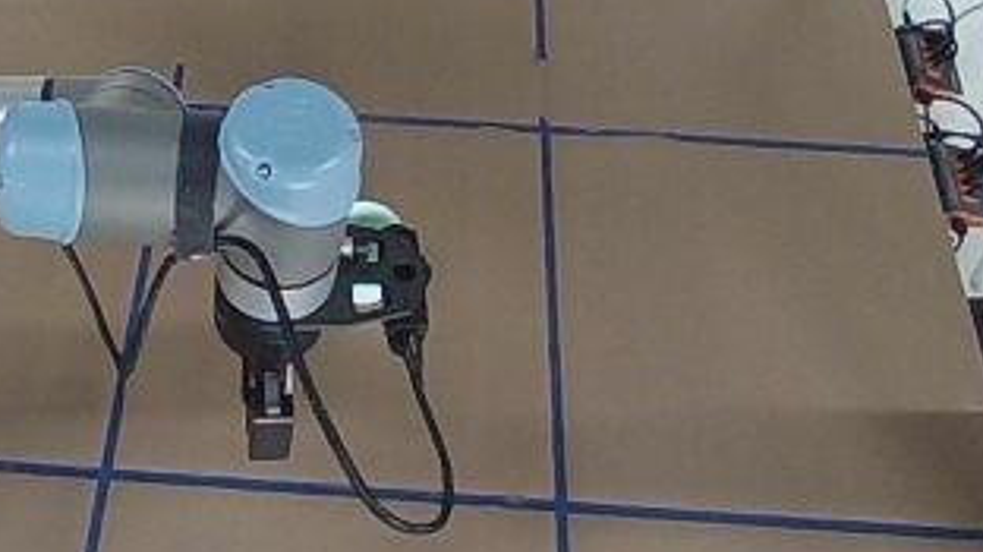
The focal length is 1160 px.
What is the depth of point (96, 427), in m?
1.047
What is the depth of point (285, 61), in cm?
129.9
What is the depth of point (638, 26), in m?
1.326
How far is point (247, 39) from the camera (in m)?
1.308
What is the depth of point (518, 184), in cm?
119.9
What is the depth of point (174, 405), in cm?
106.2
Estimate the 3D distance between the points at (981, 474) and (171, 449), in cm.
71.6
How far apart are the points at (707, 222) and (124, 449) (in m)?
0.613
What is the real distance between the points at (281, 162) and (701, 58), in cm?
83.9
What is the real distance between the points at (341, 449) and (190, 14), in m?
0.545
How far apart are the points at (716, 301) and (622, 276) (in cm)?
9.1
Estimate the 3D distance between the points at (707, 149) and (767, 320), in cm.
20.0
